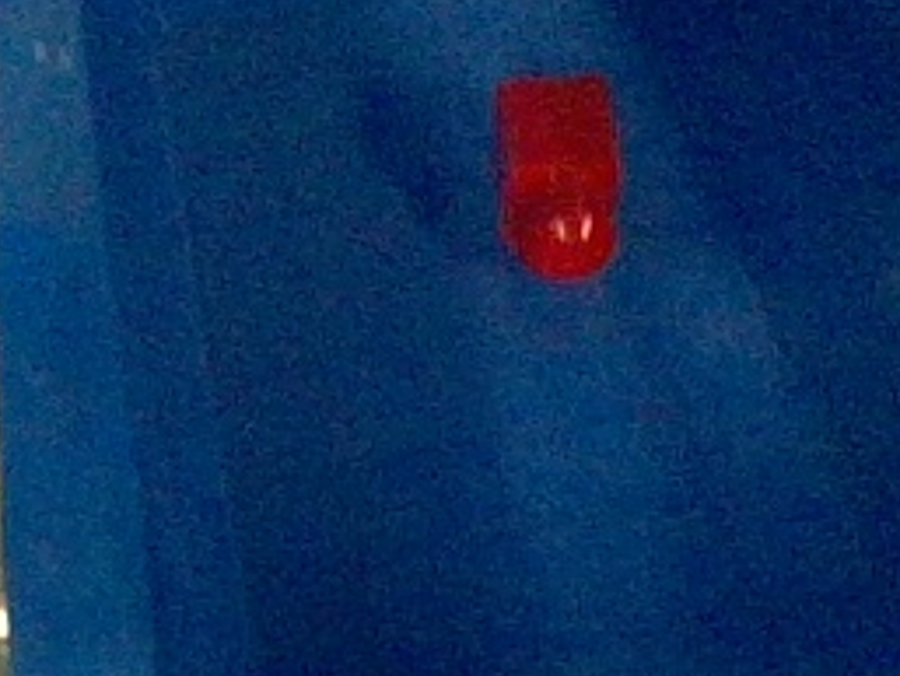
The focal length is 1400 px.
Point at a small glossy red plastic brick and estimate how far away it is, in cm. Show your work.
Location: (558, 176)
Opposite edges: (560, 75), (560, 281)
Span in the image = 281 - 75 = 206 px
True span ≈ 6.0 cm
Distance from the camera = focal length · true span / span in the image = 1400 · 6.0 / 206 = 40.8 cm
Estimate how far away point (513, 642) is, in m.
0.347
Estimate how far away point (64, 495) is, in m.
0.179
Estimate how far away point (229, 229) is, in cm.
42.7
